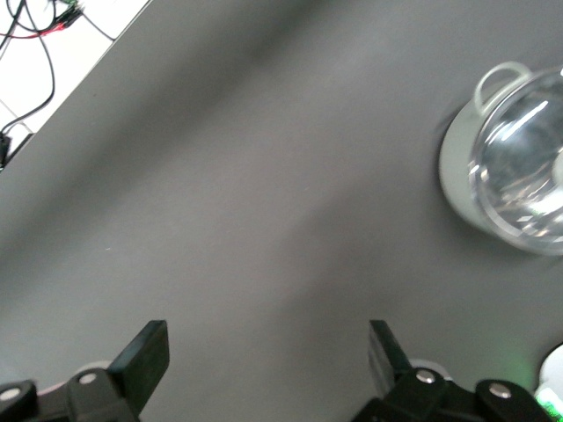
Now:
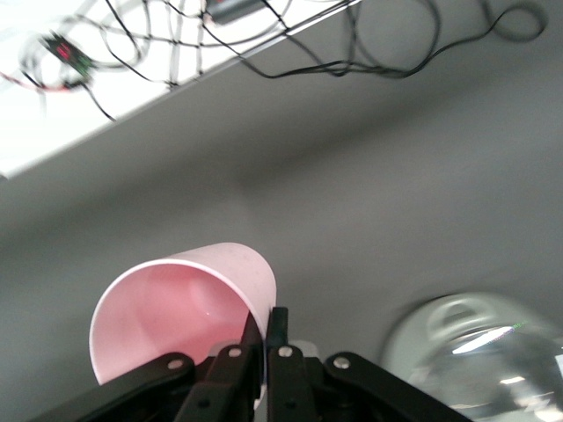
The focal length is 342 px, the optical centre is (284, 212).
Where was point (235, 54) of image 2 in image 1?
out of view
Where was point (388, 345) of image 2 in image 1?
[439, 163]
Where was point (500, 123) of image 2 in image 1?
out of view
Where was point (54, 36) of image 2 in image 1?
out of view
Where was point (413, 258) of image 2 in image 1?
[439, 70]
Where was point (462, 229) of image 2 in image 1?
[480, 22]
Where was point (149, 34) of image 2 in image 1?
out of view
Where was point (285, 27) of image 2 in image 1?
out of view
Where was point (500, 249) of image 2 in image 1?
[524, 28]
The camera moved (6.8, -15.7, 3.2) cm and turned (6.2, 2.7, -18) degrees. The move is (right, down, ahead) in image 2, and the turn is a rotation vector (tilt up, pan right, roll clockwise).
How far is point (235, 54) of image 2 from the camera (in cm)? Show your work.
In image 1: out of view, so can't triangulate
Depth by eye ≈ 54.0 cm
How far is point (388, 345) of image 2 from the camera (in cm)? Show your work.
In image 1: (439, 163)
Lens distortion: small
With the camera's turn undone = (439, 163) rotated by (-6.2, -2.7, 18) degrees = (422, 247)
Parallax in y = 247 - 345 = -98 px
Pixels from centre = 247 - 212 = 35 px
Depth = (focal length · move down - pixels from centre · move ahead) / parallax = (342 · (-15.7) - 35 · 3.2) / (-98) = (-5369.4 - 112) / (-98) = -5481.4 / (-98) = 55.9 cm
